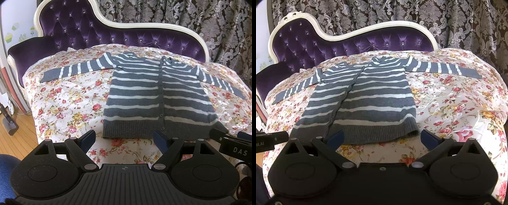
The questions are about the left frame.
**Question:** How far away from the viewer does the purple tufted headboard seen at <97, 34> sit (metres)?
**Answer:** 0.688

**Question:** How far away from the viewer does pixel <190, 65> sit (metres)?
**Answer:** 0.526

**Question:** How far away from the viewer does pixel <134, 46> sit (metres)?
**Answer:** 0.686

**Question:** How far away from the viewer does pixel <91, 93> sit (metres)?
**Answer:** 0.343

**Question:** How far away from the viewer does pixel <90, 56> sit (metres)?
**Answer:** 0.541

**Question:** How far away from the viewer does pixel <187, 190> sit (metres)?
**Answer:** 0.038

